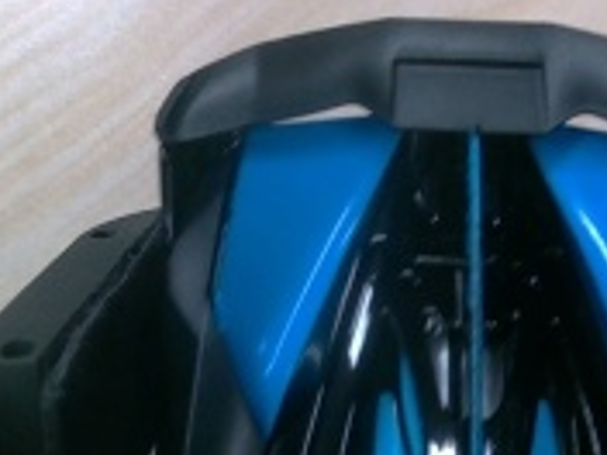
1. I want to know how far the spot at pixel (384, 70) is from the camera. Roughly is fine.
The camera is 3 inches from the spot at pixel (384, 70).
2. Seen from the camera, which is farther off, the spot at pixel (305, 432) or the spot at pixel (56, 12)?
The more distant is the spot at pixel (56, 12).
3. So how far away from us is the spot at pixel (436, 408) in this picture? Roughly is fine.
That's 3 inches.
4. how far the spot at pixel (384, 70) from the spot at pixel (546, 222)
Roughly is fine.
1 inch
5. Tell me the distance from the camera to the spot at pixel (556, 274). Roughly is fine.
It's 3 inches away.
6. What is the distance between the camera and the spot at pixel (546, 222)? Roughly is fine.
It's 3 inches away.
7. In this picture, how far from the camera is the spot at pixel (450, 125)? Roughly is fine.
It's roughly 3 inches from the lens.
8. Estimate the distance that separates the spot at pixel (56, 12) and the spot at pixel (556, 274). Roughly is fine.
~4 inches
